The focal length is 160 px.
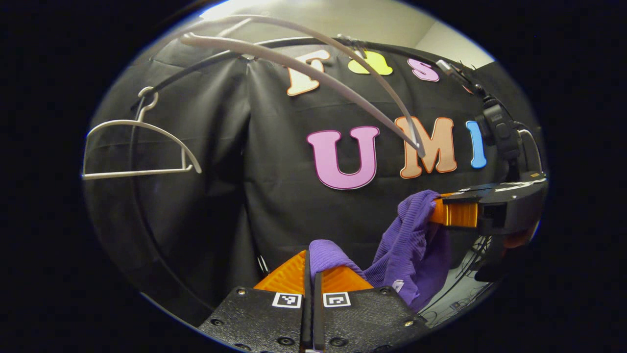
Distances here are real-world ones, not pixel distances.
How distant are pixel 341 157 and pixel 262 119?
17.70 inches

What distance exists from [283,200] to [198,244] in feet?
1.446

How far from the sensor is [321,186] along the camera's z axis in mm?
675

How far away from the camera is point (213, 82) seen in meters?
0.473

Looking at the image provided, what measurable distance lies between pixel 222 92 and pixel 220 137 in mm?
271

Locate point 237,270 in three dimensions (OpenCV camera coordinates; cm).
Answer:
(-35.9, 48.6, 55.0)

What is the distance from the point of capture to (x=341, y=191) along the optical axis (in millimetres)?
657

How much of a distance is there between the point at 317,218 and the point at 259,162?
16.11 inches

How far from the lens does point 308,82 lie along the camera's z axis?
2.124ft

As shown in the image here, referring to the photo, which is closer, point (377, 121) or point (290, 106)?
point (377, 121)

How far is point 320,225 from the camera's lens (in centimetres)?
68.0

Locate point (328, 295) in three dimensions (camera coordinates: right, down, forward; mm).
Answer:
(8, 70, 61)

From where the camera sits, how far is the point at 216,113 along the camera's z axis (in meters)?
0.520

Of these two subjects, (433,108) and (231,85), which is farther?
(231,85)

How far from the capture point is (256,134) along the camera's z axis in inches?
28.64

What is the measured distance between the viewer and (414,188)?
1.925 ft

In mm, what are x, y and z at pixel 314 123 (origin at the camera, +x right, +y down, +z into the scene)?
(3, -285, 667)

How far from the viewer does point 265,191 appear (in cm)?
72.9

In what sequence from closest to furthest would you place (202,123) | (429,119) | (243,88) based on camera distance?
(202,123)
(429,119)
(243,88)

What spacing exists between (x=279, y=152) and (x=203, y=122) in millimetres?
381

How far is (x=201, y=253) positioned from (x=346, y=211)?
63.1cm

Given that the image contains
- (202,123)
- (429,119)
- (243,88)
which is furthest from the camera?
(243,88)

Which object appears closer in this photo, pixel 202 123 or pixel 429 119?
pixel 202 123
